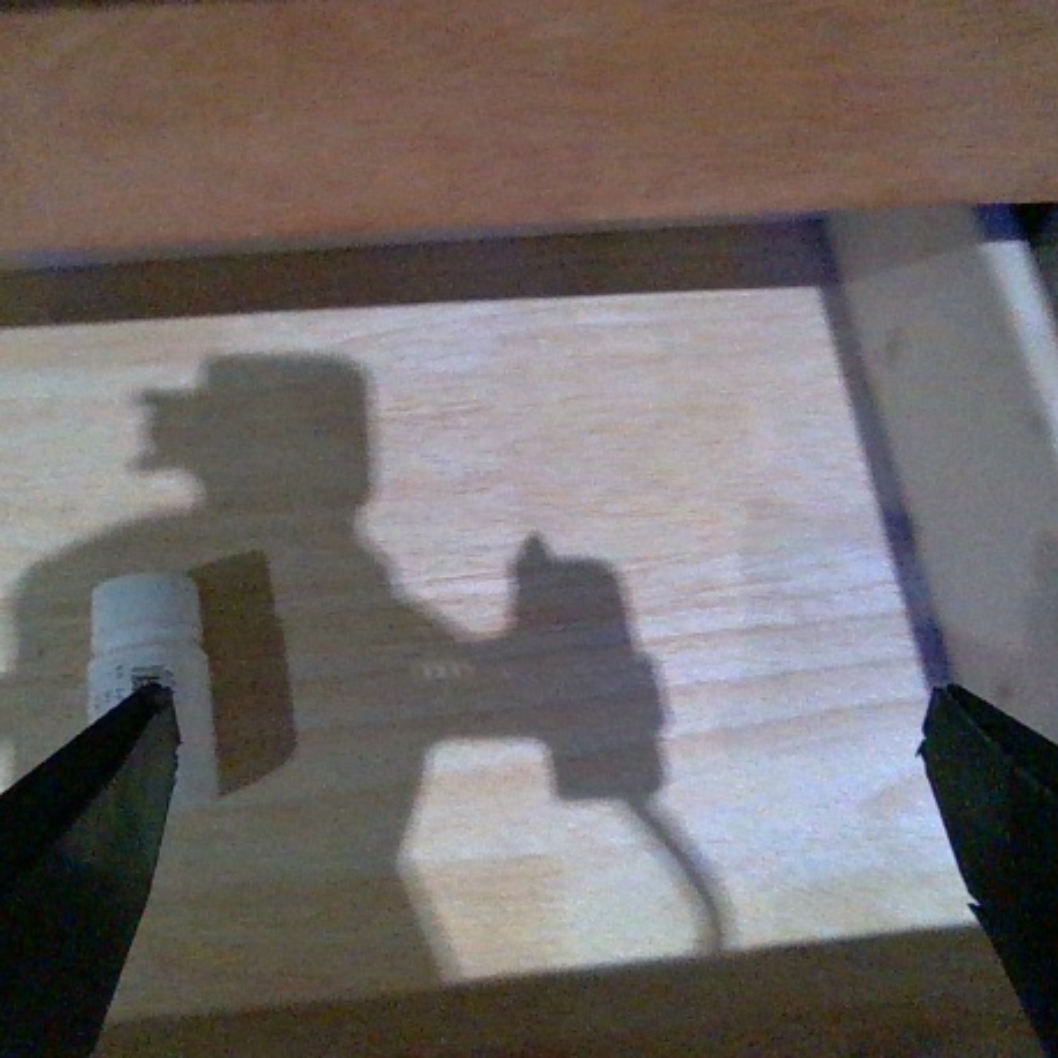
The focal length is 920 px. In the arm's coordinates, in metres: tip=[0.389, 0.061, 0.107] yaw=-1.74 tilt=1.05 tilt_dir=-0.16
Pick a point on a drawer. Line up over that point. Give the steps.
Drawer: at (620, 527)
Where the gripper would land: (508, 899)
Offset right in the picture ≈ 0.033 m
Offset up in the picture ≈ 0.100 m
Picture right, in the arm's axes = (cos(yaw), sin(yaw)) = (cos(-1.74), sin(-1.74)) = (-0.168, -0.986)
Picture up, in the arm's axes = (-sin(yaw), cos(yaw)) = (0.986, -0.168)
Move = offset right · picture right + offset up · picture up = 0.033 · (-0.168, -0.986) + 0.100 · (0.986, -0.168) = (0.093, -0.049) m
New position = tip + move = (0.389, 0.061) + (0.093, -0.049) = (0.482, 0.012) m
Length of the move = √(0.093² + (-0.049)²) = 0.105 m
Lined up before the move (within 0.02 m)? 0.105 ≥ 0.02, so no
